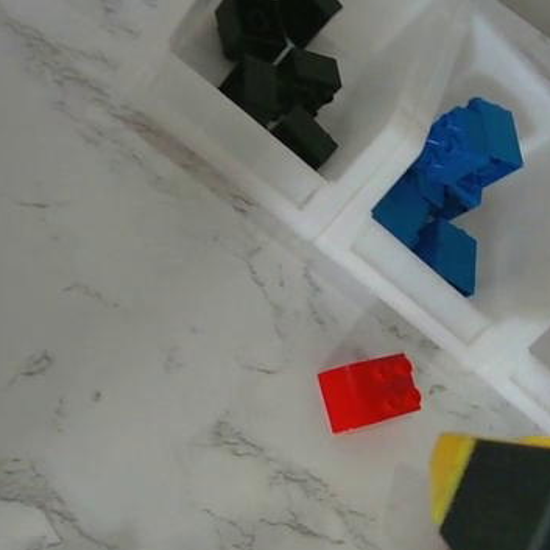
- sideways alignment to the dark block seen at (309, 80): 17 mm right.
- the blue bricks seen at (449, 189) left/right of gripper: Right.
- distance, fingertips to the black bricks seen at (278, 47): 303 mm.
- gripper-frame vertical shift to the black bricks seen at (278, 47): 32 mm up.
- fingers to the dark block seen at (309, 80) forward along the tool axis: 284 mm.
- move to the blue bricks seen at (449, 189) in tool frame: 104 mm right / 46 mm down / 292 mm forward.
